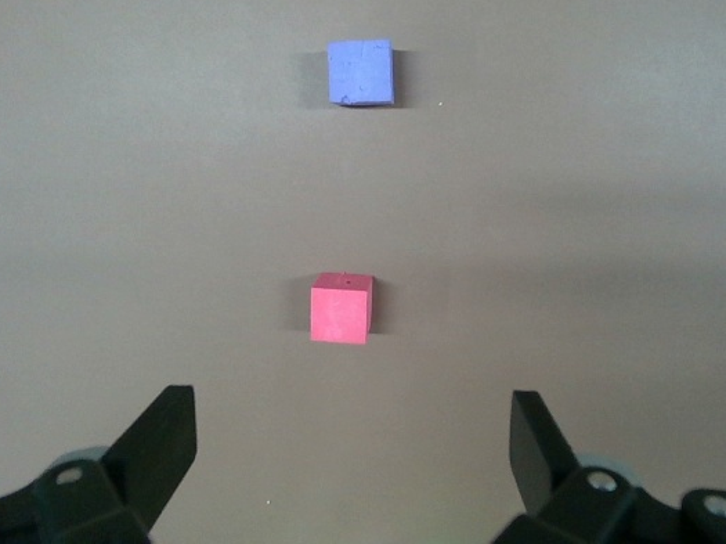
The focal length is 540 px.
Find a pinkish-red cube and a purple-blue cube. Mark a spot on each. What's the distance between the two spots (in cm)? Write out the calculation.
Pinkish-red cube: pixel (342, 295), depth ≈ 56.3 cm
Purple-blue cube: pixel (360, 65), depth ≈ 52.3 cm
Offset across the image ≈ 23.1 cm
Depth offset = 56.3 − 52.3 = 4.0 cm
Total distance = √(offset across the image² + depth offset²) = √(23.1² + 4.0²) = 23.4 cm
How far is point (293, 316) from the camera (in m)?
0.631
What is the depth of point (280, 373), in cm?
64.4
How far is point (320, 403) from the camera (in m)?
0.647
